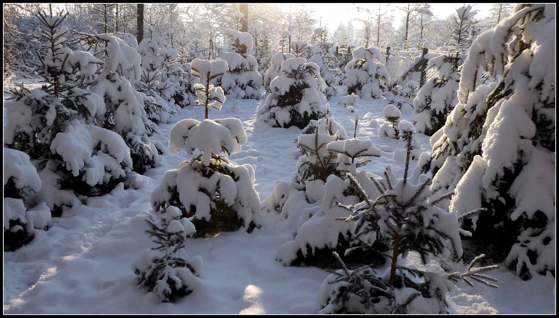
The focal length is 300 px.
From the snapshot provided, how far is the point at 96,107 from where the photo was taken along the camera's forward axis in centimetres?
454

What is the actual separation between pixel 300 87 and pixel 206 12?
72.5ft

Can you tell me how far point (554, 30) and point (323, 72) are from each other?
13721 millimetres

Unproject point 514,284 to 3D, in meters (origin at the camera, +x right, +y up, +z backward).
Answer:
(1.98, -1.06, -2.56)

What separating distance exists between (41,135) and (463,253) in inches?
211

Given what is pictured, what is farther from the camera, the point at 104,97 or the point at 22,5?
the point at 22,5

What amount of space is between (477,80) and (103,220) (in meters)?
4.62

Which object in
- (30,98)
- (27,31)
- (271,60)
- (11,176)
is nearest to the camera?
(11,176)

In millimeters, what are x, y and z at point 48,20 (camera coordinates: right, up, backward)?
(-3301, 1985, -4336)

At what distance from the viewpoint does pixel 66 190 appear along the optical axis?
13.7 ft

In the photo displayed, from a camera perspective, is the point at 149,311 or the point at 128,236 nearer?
the point at 149,311

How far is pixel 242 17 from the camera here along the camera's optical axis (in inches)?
739

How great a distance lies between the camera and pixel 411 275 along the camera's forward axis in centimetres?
234

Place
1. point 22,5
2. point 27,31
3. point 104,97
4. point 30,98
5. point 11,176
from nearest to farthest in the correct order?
point 11,176 < point 30,98 < point 104,97 < point 22,5 < point 27,31

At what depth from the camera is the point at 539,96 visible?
8.16 feet

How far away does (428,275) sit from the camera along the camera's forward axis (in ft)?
6.40

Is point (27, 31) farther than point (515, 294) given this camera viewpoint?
Yes

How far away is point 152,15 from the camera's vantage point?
2995cm

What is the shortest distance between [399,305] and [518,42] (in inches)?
98.4

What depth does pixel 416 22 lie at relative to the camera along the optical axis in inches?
1626

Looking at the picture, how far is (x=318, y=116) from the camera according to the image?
9.04 metres

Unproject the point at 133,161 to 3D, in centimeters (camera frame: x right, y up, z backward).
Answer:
(-268, -5, -556)

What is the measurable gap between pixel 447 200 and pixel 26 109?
17.3 ft
